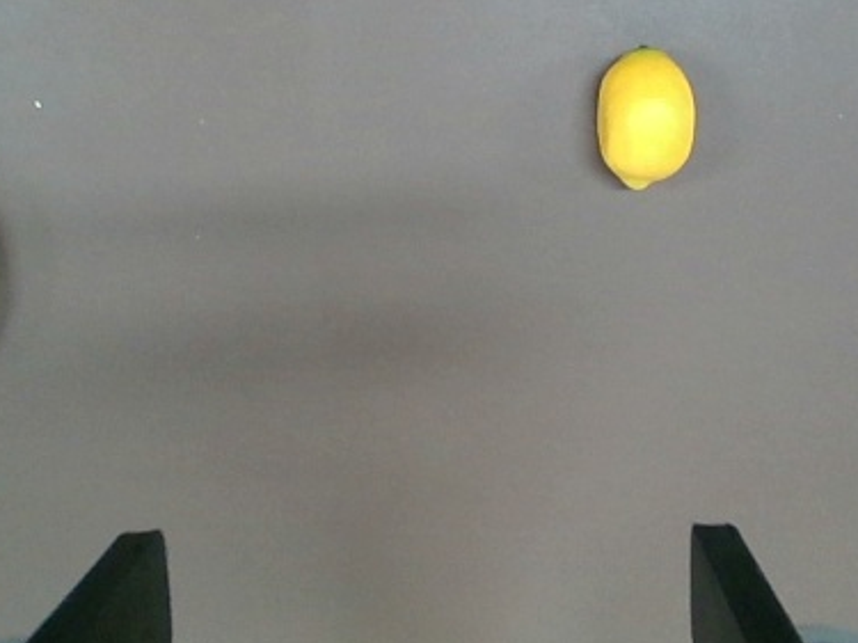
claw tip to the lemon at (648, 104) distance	0.419 m
